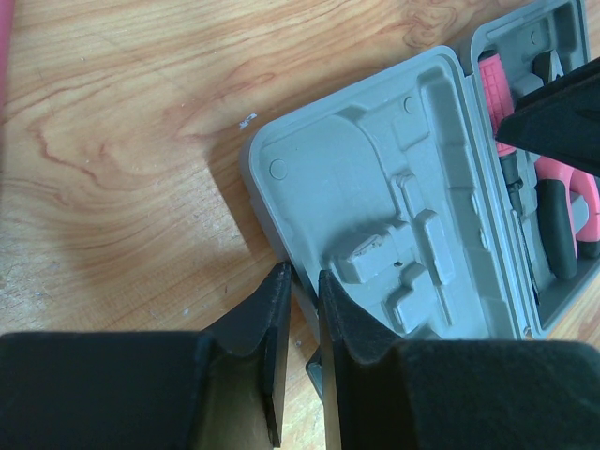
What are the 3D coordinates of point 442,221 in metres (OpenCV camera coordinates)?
(0.075, -0.004, 0.201)

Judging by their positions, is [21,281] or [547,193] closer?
[21,281]

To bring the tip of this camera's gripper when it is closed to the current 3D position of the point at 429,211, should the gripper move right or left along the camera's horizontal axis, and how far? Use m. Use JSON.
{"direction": "right", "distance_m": 0.065}

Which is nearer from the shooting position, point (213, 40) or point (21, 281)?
point (21, 281)

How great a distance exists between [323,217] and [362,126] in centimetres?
4.6

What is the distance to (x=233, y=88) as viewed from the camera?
143 mm

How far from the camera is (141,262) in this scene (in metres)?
0.132

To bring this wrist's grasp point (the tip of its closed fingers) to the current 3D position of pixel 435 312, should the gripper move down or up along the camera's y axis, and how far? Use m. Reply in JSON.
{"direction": "down", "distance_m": 0.029}

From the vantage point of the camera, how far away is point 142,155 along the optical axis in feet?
0.423

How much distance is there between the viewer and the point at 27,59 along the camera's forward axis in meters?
0.110

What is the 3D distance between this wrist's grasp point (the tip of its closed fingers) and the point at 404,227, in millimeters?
58

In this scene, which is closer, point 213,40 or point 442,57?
point 213,40

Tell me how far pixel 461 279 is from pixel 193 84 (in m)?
0.177

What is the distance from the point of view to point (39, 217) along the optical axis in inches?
4.55

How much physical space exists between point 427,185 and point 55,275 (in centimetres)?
16.9

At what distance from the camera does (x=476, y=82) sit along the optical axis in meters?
0.181

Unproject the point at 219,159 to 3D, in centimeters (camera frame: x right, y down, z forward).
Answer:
(-3.4, -2.7, 14.3)

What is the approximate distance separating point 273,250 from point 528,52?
0.673 feet

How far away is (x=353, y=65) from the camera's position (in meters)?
0.170

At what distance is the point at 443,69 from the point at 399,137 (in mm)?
36

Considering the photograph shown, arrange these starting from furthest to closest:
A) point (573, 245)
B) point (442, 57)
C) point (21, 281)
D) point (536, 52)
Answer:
point (573, 245)
point (536, 52)
point (442, 57)
point (21, 281)

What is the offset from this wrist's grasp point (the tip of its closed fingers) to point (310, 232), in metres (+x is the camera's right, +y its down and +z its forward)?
(0.003, -0.016, 0.012)

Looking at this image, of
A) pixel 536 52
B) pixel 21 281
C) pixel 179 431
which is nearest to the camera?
pixel 179 431

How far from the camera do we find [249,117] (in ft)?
0.484

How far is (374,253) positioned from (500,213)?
0.093 metres

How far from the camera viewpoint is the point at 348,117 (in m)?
0.163

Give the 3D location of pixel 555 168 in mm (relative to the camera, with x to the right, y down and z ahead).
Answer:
(160, -39, 232)
